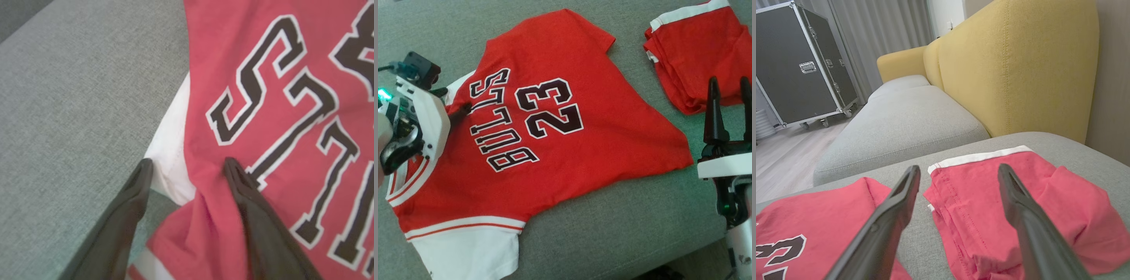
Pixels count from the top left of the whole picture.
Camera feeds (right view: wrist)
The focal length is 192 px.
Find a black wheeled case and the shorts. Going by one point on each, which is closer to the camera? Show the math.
Black wheeled case: pixel (785, 62), depth ≈ 196.3 cm
Shorts: pixel (985, 210), depth ≈ 19.6 cm
Comparison: 19.6 < 196.3
Answer: shorts
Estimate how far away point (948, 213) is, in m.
0.204
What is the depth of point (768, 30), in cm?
181.3
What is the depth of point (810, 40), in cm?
194.3
